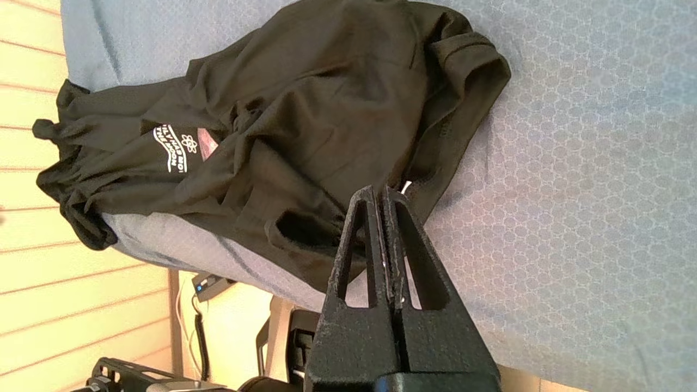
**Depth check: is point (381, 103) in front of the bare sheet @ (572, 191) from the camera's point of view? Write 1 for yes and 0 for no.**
0

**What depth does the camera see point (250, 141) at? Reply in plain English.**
Its depth is about 275 millimetres.

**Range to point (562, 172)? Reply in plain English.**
About 197 millimetres.

